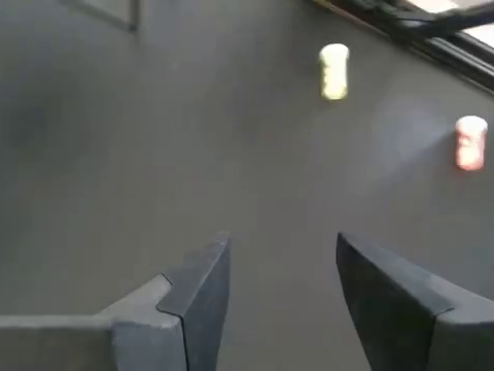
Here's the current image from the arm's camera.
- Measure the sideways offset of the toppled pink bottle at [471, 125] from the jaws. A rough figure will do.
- Right: 25 cm.
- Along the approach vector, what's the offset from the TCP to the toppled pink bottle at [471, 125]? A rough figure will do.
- 30 cm.
